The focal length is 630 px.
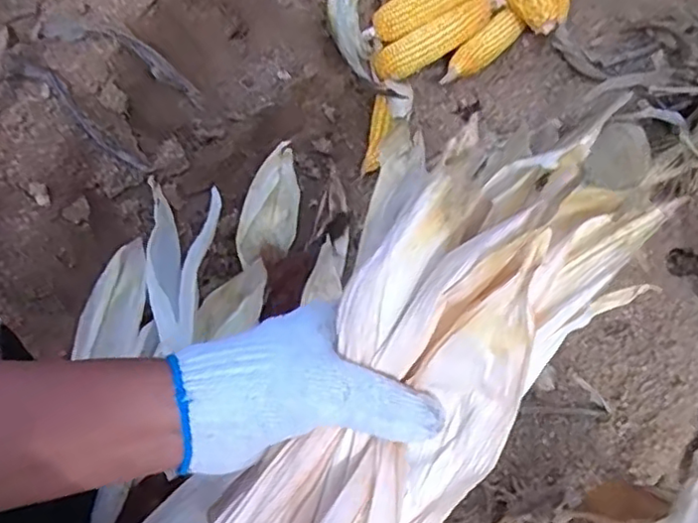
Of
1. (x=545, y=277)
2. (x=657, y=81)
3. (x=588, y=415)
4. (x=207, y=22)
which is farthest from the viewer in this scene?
(x=207, y=22)

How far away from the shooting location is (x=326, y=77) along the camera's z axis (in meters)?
0.899

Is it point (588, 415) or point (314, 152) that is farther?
point (314, 152)

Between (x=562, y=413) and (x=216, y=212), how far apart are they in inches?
18.42

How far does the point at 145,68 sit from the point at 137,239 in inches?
8.14

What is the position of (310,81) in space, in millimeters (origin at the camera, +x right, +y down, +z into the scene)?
(-54, -241, 885)

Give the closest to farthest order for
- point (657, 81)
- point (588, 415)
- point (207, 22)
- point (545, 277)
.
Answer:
point (545, 277), point (588, 415), point (657, 81), point (207, 22)

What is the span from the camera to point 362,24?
0.968m

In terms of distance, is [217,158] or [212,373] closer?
[212,373]

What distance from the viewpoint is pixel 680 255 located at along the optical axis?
740mm

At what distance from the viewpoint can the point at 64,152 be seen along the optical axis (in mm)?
728

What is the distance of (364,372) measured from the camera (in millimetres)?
290

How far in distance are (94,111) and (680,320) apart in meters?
0.690

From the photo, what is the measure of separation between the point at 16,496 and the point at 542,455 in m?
0.508

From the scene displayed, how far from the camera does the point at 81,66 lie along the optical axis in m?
0.762

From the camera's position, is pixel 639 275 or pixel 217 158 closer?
pixel 639 275

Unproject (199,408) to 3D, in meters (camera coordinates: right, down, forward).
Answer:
(-0.066, 0.065, 0.273)

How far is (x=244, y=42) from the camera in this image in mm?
875

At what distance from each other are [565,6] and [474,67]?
142 millimetres

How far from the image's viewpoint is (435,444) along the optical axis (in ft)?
0.986

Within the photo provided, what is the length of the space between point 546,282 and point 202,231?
1.919 feet

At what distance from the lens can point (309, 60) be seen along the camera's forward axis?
91.8 centimetres

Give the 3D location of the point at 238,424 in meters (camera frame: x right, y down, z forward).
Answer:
(-0.050, 0.074, 0.278)
